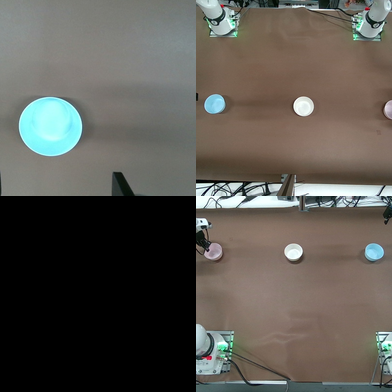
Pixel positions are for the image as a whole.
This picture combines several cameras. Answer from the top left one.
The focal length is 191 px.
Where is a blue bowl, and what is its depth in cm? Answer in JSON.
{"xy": [50, 126], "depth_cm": 40.4}
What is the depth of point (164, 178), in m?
0.437
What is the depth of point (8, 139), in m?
0.414
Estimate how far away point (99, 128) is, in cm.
40.6
